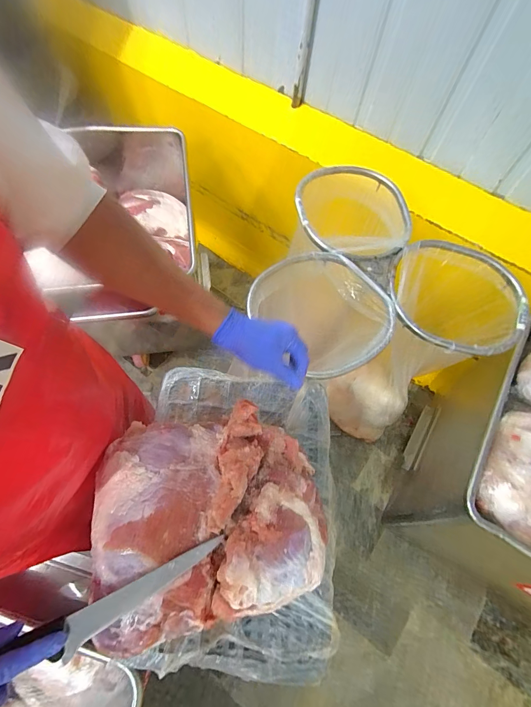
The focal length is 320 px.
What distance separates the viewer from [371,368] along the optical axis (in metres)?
1.17

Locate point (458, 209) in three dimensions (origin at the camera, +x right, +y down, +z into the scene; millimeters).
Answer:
(609, -453, 1071)

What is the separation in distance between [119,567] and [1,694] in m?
0.14

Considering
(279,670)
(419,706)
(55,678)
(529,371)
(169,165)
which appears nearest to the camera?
(279,670)

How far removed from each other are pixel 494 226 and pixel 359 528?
1.14 meters

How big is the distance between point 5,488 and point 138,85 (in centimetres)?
182.5

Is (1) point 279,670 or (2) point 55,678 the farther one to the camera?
(2) point 55,678

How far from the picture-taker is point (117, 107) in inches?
62.22

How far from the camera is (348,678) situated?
3.284 feet

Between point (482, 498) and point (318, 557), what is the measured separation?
452mm

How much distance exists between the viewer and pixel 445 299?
3.002 ft

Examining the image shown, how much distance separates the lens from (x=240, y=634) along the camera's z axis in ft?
1.57

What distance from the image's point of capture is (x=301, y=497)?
448mm

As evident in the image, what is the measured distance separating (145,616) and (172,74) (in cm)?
178.1

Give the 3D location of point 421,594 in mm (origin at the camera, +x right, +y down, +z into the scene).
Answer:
(551, 869, 1118)

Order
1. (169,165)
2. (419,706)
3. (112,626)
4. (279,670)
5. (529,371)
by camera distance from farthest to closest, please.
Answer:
(169,165)
(419,706)
(529,371)
(279,670)
(112,626)

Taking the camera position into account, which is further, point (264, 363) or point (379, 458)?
point (379, 458)

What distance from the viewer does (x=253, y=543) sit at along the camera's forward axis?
1.312 ft

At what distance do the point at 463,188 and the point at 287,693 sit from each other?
170.2 centimetres

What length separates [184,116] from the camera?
1.41 m

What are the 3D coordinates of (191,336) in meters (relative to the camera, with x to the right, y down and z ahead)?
(-0.343, -0.070, 1.406)

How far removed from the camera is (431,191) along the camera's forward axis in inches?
42.81

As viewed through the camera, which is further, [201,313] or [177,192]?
[177,192]
